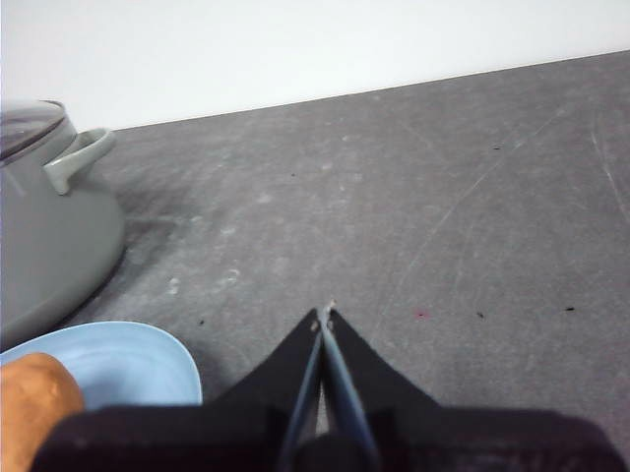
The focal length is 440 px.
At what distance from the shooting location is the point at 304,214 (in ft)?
1.418

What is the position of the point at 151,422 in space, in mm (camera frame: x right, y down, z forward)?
(-21, 23, 54)

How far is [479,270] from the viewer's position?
31.7 centimetres

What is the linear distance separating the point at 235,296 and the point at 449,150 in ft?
0.935

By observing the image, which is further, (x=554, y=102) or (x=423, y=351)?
(x=554, y=102)

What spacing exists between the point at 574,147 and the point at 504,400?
1.011 feet

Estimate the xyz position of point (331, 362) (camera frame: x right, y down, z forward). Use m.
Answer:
(0.002, 0.030, 0.104)

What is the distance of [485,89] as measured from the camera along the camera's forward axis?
624 millimetres

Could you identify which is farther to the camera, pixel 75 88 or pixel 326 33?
pixel 75 88

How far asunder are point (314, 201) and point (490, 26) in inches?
16.73

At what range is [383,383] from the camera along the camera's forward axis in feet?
0.286

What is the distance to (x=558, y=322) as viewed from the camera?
0.267 m

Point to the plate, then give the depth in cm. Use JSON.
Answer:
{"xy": [129, 365], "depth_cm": 29.9}

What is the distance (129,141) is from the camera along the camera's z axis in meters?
0.745

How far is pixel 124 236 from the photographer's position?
0.407m

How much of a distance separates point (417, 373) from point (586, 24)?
0.632 metres

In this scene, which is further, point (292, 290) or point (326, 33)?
point (326, 33)

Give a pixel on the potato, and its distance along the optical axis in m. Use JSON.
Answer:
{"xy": [34, 403], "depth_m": 0.219}

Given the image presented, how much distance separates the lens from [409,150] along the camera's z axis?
0.507 m
